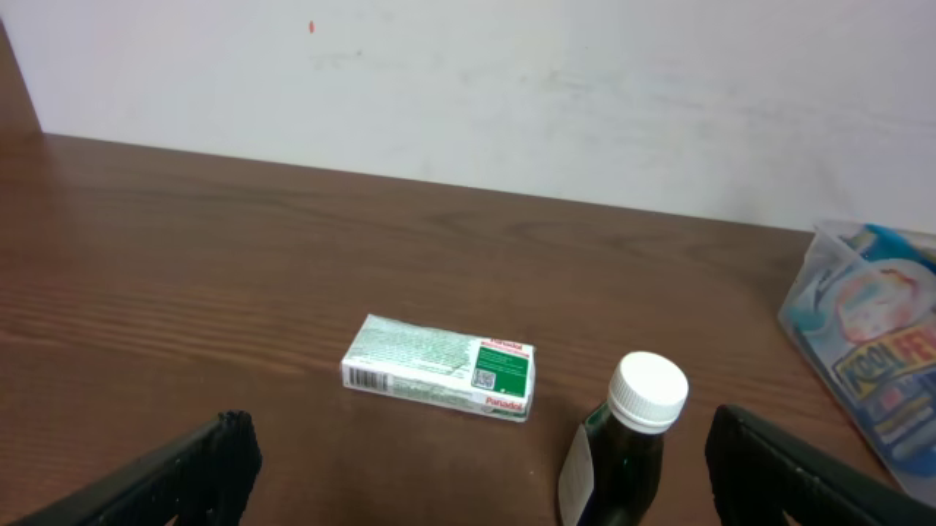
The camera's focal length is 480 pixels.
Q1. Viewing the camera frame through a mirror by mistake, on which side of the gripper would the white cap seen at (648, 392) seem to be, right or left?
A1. left

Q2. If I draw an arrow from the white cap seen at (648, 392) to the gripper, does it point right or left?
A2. left

